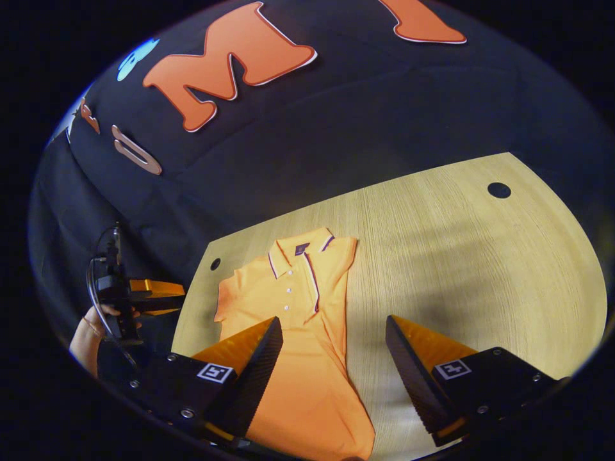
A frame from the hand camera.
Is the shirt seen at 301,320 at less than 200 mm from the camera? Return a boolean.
false
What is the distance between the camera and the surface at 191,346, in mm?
417 mm
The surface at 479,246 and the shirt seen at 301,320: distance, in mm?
338 mm
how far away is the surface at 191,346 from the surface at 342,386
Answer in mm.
444 mm
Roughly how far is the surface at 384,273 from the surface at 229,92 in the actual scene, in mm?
489 mm
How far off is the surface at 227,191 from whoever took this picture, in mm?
566 mm
